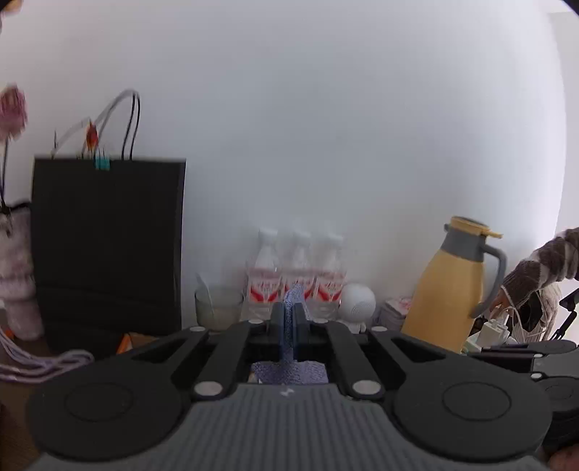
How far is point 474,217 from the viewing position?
0.643 metres

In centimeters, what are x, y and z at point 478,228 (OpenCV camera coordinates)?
(31.6, -2.5, 37.0)

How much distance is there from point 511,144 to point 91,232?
1.111 m

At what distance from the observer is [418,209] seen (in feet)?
1.877

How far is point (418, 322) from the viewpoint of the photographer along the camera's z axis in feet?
1.424

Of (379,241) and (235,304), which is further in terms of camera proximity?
(379,241)

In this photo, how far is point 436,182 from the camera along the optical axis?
1.864ft

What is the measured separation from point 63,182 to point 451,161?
0.788 m

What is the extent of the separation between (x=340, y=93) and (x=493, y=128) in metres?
0.536

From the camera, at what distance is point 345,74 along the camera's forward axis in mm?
438

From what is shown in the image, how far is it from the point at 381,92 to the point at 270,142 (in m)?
0.260

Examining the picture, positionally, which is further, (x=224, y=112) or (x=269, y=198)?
(x=269, y=198)

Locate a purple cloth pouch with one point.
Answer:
(291, 371)

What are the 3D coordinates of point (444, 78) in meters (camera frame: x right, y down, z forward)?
(0.384, -0.408, 0.495)

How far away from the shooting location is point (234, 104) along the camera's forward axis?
407 millimetres

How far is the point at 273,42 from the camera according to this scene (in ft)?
1.270

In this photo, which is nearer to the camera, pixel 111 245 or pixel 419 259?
pixel 111 245

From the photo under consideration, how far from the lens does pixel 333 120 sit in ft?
1.511
